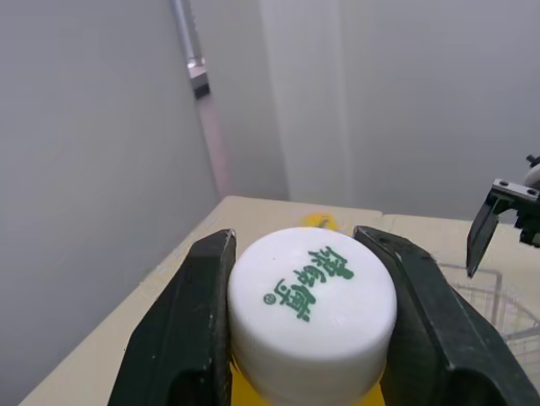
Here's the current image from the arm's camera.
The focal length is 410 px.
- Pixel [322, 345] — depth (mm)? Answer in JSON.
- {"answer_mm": 67}
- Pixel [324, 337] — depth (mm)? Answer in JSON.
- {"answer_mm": 68}
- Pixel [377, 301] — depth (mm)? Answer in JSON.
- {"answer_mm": 73}
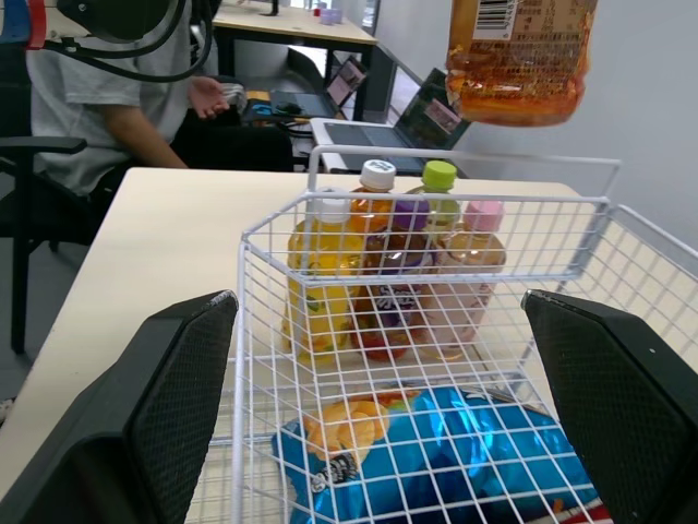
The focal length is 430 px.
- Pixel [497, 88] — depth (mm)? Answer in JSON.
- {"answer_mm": 208}
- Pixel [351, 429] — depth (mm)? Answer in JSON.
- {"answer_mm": 257}
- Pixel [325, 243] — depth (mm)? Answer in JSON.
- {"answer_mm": 307}
